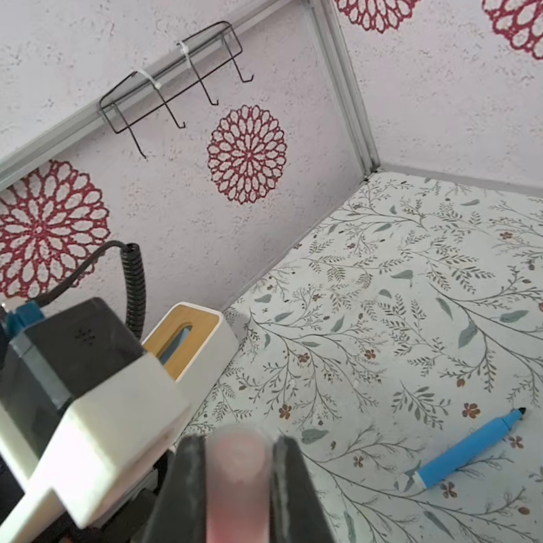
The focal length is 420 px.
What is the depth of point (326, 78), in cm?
83.3
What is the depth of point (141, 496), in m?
0.163
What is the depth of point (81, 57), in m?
0.611
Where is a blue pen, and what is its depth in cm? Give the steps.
Location: (493, 429)
Edges: (421, 480), (524, 411)
Size in the image = √((524 − 421)² + (480 − 411)²) = 124 px
Real size ≈ 11.5 cm
Depth = focal length × real size / size in the image = 420 × 11.5 / 124 = 39.0 cm
